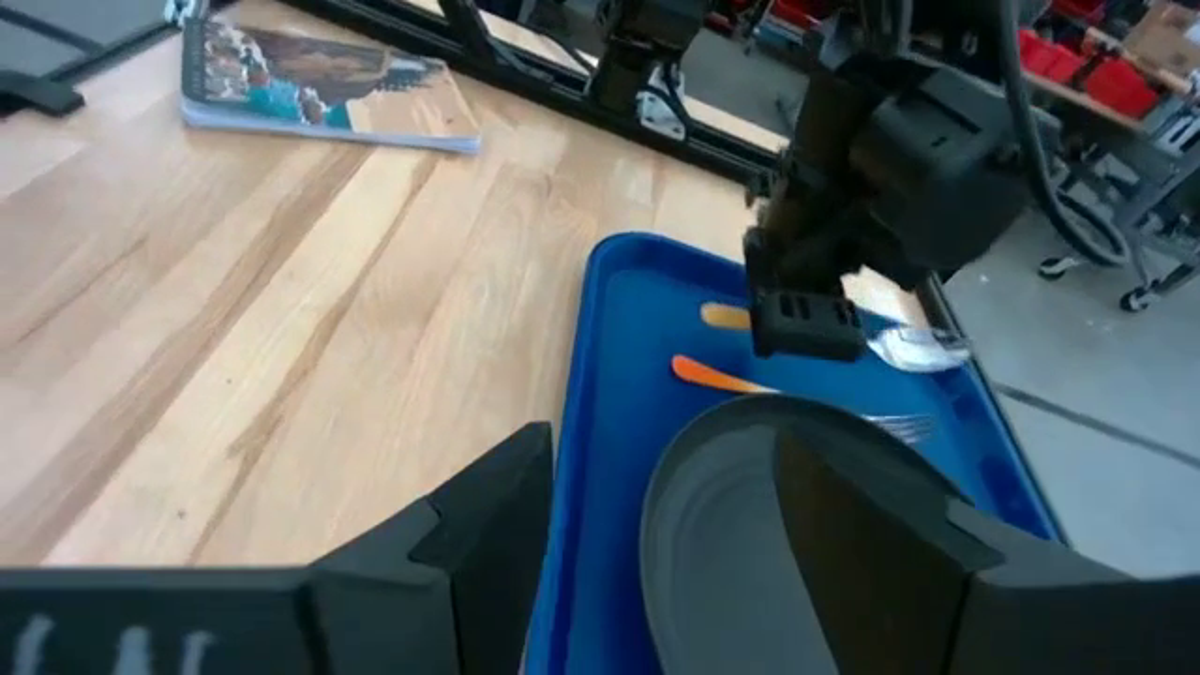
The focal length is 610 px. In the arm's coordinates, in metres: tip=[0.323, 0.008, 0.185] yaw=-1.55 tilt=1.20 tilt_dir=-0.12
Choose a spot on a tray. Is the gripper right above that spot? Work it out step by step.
Tray: at (651, 278)
Where the gripper would land: below the image
Offset right in the image ≈ 0.091 m
Offset up in the image ≈ 0.310 m
Image right, in the arm's axes = (cos(yaw), sin(yaw)) = (cos(-1.55), sin(-1.55)) = (0.021, -1.000)
Image up, in the arm's axes = (-sin(yaw), cos(yaw)) = (1.000, 0.021)
Move = offset right × image right + offset up × image up = 0.091 × (0.021, -1.000) + 0.310 × (1.000, 0.021) = (0.312, -0.084) m
Target = tip + move = (0.323, 0.008) + (0.312, -0.084) = (0.635, -0.076) m
Length of the move = √(0.312² + (-0.084)²) = 0.323 m
Lined up (within 0.02 m)? 0.323 ≥ 0.02, so no
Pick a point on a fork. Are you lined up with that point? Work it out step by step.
Fork: at (914, 424)
Where the gripper would land: below the image
Offset right in the image ≈ 0.310 m
Offset up in the image ≈ 0.231 m
Image right, in the arm's axes = (cos(yaw), sin(yaw)) = (cos(-1.55), sin(-1.55)) = (0.021, -1.000)
Image up, in the arm's axes = (-sin(yaw), cos(yaw)) = (1.000, 0.021)
Move = offset right × image right + offset up × image up = 0.310 × (0.021, -1.000) + 0.231 × (1.000, 0.021) = (0.238, -0.305) m
Target = tip + move = (0.323, 0.008) + (0.238, -0.305) = (0.561, -0.297) m
Length of the move = √(0.238² + (-0.305)²) = 0.387 m
Lined up (within 0.02 m)? 0.387 ≥ 0.02, so no
